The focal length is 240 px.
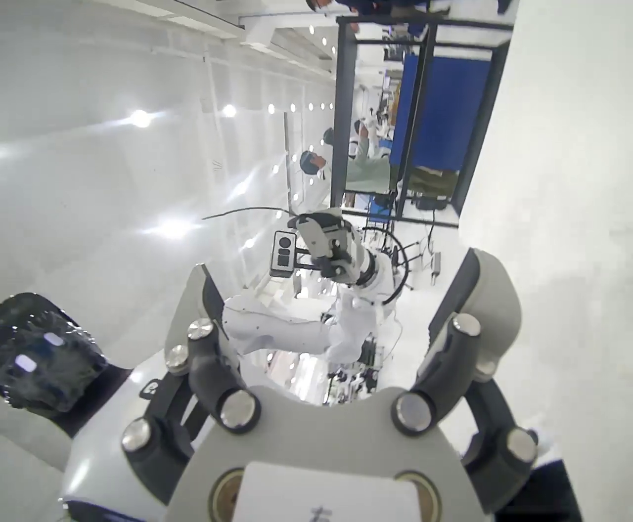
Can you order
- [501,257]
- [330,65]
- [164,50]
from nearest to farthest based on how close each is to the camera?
[501,257] → [164,50] → [330,65]

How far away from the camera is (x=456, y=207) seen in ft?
4.45

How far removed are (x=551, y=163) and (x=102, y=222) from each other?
4.43m

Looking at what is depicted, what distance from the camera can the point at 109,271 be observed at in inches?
127.78

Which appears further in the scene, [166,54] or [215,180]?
[215,180]

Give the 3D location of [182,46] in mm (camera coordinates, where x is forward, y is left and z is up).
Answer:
(3508, 2307, 3234)

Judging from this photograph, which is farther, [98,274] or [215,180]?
[215,180]

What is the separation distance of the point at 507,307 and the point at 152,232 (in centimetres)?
465.4

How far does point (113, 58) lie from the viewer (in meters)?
2.79

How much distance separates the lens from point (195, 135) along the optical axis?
13.218 feet

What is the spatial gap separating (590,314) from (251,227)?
5.71 m

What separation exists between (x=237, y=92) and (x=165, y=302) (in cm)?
424.5

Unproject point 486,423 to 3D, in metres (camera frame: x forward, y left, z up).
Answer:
(0.070, -0.050, -0.055)

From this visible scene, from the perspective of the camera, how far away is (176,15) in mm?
3047

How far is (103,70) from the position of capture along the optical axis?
2.73 m

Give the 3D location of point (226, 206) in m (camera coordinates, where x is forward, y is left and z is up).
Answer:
(4.875, 2.063, 0.889)

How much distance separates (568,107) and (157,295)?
194.49 inches

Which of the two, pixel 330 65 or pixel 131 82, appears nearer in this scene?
pixel 131 82

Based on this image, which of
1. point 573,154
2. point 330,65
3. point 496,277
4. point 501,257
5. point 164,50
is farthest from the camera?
point 330,65

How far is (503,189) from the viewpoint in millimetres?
381

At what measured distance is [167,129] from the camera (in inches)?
142.52

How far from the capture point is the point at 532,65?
334 millimetres

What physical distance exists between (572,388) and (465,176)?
1.38 meters
